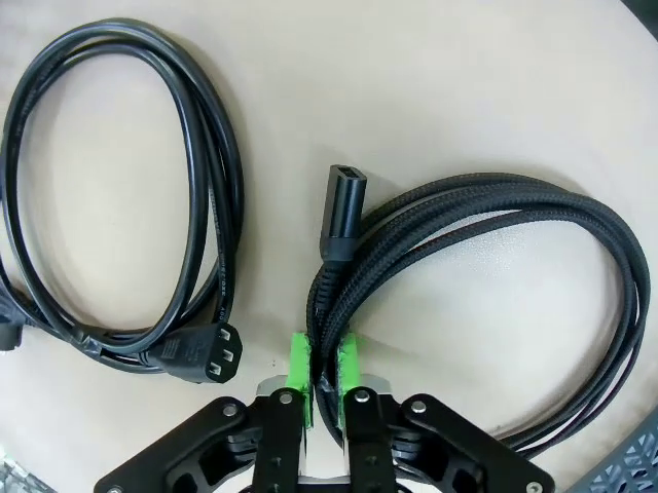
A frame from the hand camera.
Input: Camera-wise, pixel (x=228, y=406) or pixel (x=509, y=324), which is closer?
[1] pixel (x=509, y=324)
[2] pixel (x=228, y=406)
Output: [2]
Input: Figure out whether pixel (x=232, y=408) or pixel (x=19, y=380) is nearer the camera.
[1] pixel (x=19, y=380)
[2] pixel (x=232, y=408)
Output: [2]
Input: How far off is pixel (x=605, y=446) from whoever took this picture?
[1] 10.8 inches
[2] 7.1 inches
[3] 4.7 inches
Output: [2]
Input: From where this photo was taken, how far away is pixel (x=475, y=217)?
[1] 5.2 inches
[2] 1.2 inches
[3] 2.5 inches
Output: [1]
Input: From where this photo was taken, how far away is pixel (x=470, y=287)?
[1] 40.9 inches
[2] 11.0 inches
[3] 5.7 inches
[4] 21.2 inches
Output: [3]
Input: Q: distance between pixel (x=470, y=287) and pixel (x=605, y=446)?
[1] 5.1 inches
[2] 7.2 inches
Output: [2]
